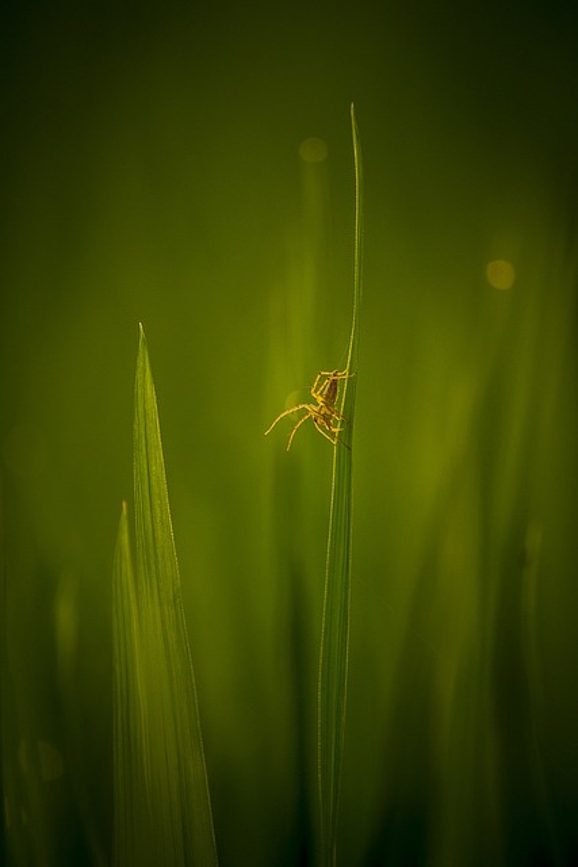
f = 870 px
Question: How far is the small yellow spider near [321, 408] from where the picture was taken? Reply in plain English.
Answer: It's roughly 11.5 centimeters from the lens.

